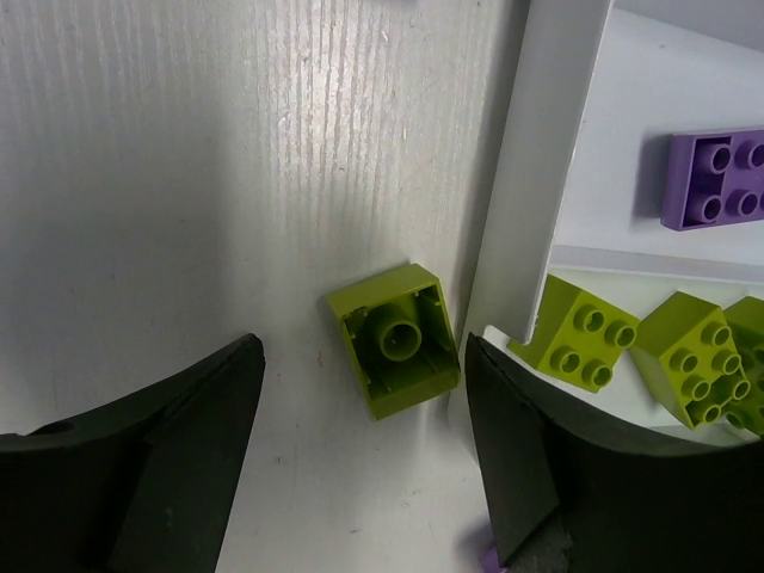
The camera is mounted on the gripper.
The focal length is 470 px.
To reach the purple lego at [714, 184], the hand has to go right.
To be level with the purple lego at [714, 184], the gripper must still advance 47 mm.
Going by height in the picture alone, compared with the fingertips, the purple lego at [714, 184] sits higher.
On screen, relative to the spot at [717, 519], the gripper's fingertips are higher.
